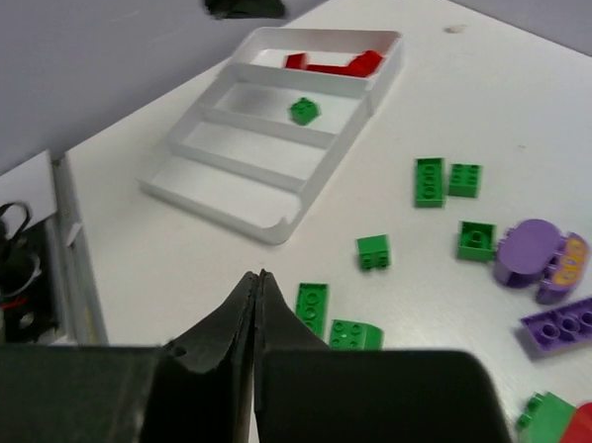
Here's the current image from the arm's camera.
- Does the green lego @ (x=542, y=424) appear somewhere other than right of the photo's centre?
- No
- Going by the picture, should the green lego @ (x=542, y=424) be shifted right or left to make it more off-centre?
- Right
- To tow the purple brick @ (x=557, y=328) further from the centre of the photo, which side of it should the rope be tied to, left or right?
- Right
